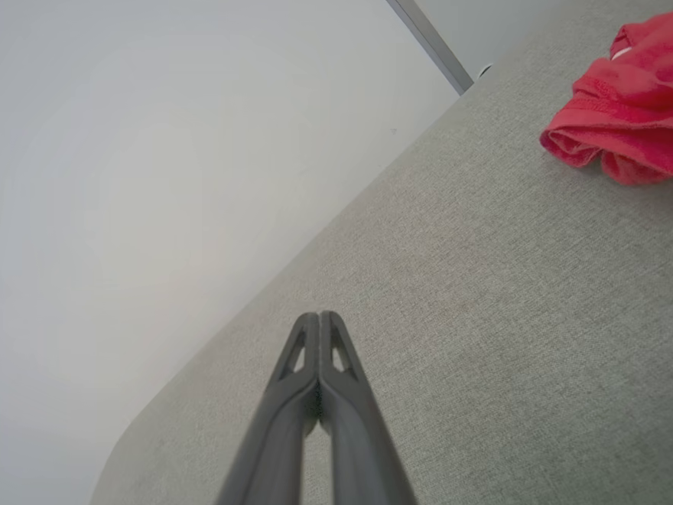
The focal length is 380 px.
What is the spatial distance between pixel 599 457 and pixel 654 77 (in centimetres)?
14.3

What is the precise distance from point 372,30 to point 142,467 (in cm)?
62.2

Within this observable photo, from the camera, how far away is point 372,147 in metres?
0.59

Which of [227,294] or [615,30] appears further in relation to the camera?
[227,294]

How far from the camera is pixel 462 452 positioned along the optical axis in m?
0.17

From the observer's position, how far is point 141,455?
1.496 feet

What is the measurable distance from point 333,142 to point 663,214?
0.46 metres

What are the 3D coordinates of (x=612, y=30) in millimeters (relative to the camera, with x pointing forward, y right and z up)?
(260, 187, 151)

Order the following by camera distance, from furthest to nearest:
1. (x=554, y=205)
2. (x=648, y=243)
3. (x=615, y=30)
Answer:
(x=615, y=30), (x=554, y=205), (x=648, y=243)

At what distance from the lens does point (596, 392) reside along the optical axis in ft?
0.49

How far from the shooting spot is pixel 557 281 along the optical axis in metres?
0.18

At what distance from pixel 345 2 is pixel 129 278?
49.5 cm

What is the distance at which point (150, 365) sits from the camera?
0.63 m

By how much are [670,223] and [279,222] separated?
50.6cm

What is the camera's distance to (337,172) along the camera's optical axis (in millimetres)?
605

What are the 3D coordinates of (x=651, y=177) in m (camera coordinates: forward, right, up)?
(0.173, 0.140, 0.034)

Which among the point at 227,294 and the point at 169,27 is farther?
the point at 227,294

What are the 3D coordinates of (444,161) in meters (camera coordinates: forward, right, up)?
(0.316, 0.089, 0.075)

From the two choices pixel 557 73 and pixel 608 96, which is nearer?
pixel 608 96

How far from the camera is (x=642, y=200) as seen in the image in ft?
0.58

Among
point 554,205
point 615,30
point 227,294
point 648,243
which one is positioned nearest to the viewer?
point 648,243

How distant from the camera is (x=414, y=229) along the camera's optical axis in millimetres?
288

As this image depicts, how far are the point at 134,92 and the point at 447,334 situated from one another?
497 millimetres
